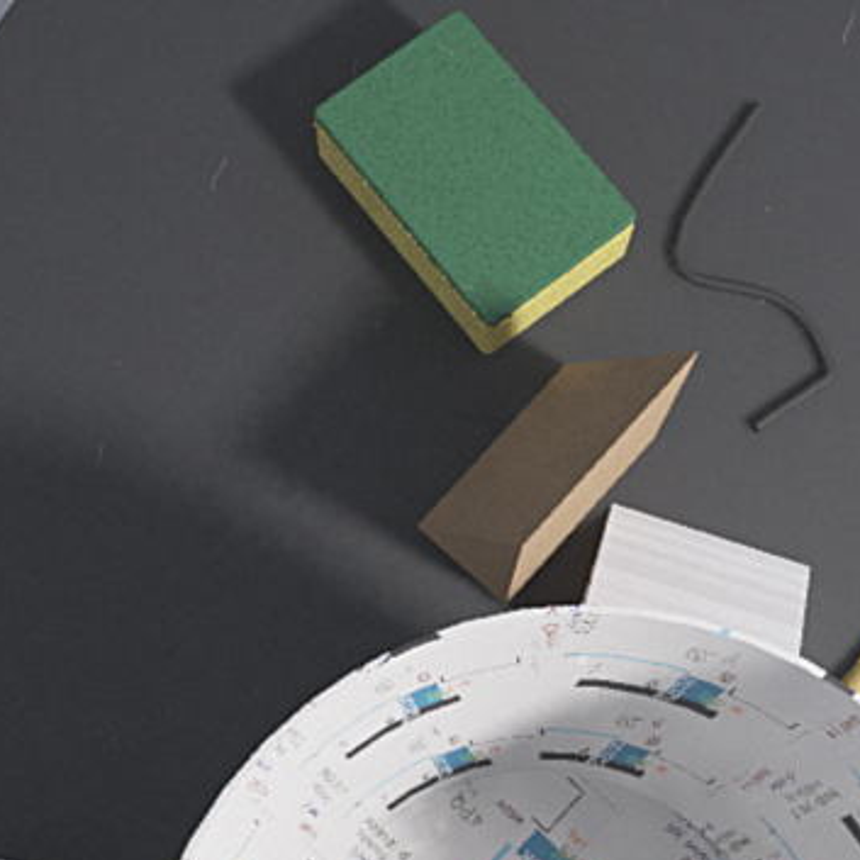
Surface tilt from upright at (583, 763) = 13°
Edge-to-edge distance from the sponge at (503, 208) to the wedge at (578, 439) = 2.1 centimetres
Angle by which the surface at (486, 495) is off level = 67°
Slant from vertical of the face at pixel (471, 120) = 90°
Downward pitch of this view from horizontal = 74°
